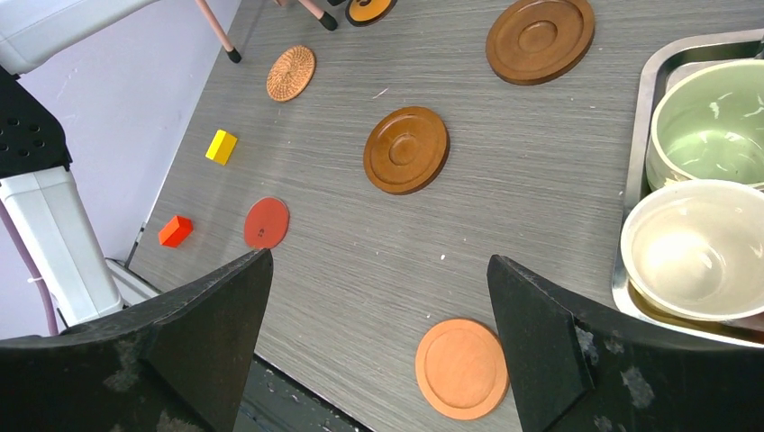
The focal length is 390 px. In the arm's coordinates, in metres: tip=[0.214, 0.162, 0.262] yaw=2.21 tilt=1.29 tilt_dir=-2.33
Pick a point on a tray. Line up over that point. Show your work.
Tray: pixel (693, 53)
Going straight down, the gripper lands at: (521, 319)
Offset right in the picture ~ 0.173 m
Offset up in the picture ~ 0.215 m
Picture right, in the arm's axes = (cos(yaw), sin(yaw)) = (cos(2.21), sin(2.21)) = (-0.597, 0.803)
Picture up, in the arm's axes = (-sin(yaw), cos(yaw)) = (-0.803, -0.597)
Move = offset right * picture right + offset up * picture up = 0.173 * (-0.597, 0.803) + 0.215 * (-0.803, -0.597) = (-0.276, 0.011) m
New position = tip + move = (0.214, 0.162) + (-0.276, 0.011) = (-0.062, 0.173) m
Length of the move = sqrt((-0.276)**2 + 0.011**2) = 0.276 m
Lined up before the move (within 0.02 m)? 0.276 >= 0.02, so no
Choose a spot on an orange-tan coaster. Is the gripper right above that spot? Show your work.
Orange-tan coaster: pixel (462, 375)
Going straight down, the gripper lands at: (521, 319)
Offset right in the picture ~ -0.057 m
Offset up in the picture ~ -0.048 m
Picture right, in the arm's axes = (cos(yaw), sin(yaw)) = (cos(2.21), sin(2.21)) = (-0.597, 0.803)
Picture up, in the arm's axes = (-sin(yaw), cos(yaw)) = (-0.803, -0.597)
Move = offset right * picture right + offset up * picture up = -0.057 * (-0.597, 0.803) + (-0.048) * (-0.803, -0.597) = (0.073, -0.017) m
New position = tip + move = (0.214, 0.162) + (0.073, -0.017) = (0.287, 0.145) m
Length of the move = sqrt(0.073**2 + (-0.017)**2) = 0.075 m
Lined up (within 0.02 m)? 0.075 >= 0.02, so no
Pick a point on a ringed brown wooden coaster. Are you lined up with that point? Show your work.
Ringed brown wooden coaster: pixel (542, 31)
Going straight down, the gripper lands at: (521, 319)
Offset right in the picture ~ 0.061 m
Offset up in the picture ~ 0.297 m
Picture right, in the arm's axes = (cos(yaw), sin(yaw)) = (cos(2.21), sin(2.21)) = (-0.597, 0.803)
Picture up, in the arm's axes = (-sin(yaw), cos(yaw)) = (-0.803, -0.597)
Move = offset right * picture right + offset up * picture up = 0.061 * (-0.597, 0.803) + 0.297 * (-0.803, -0.597) = (-0.275, -0.128) m
New position = tip + move = (0.214, 0.162) + (-0.275, -0.128) = (-0.061, 0.034) m
Length of the move = sqrt((-0.275)**2 + (-0.128)**2) = 0.303 m
Lined up (within 0.02 m)? 0.303 >= 0.02, so no
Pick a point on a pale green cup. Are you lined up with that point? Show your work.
Pale green cup: pixel (706, 126)
Going straight down, the gripper lands at: (521, 319)
Offset right in the picture ~ 0.163 m
Offset up in the picture ~ 0.136 m
Picture right, in the arm's axes = (cos(yaw), sin(yaw)) = (cos(2.21), sin(2.21)) = (-0.597, 0.803)
Picture up, in the arm's axes = (-sin(yaw), cos(yaw)) = (-0.803, -0.597)
Move = offset right * picture right + offset up * picture up = 0.163 * (-0.597, 0.803) + 0.136 * (-0.803, -0.597) = (-0.207, 0.050) m
New position = tip + move = (0.214, 0.162) + (-0.207, 0.050) = (0.007, 0.212) m
Length of the move = sqrt((-0.207)**2 + 0.050**2) = 0.213 m
Lined up (within 0.02 m)? 0.213 >= 0.02, so no
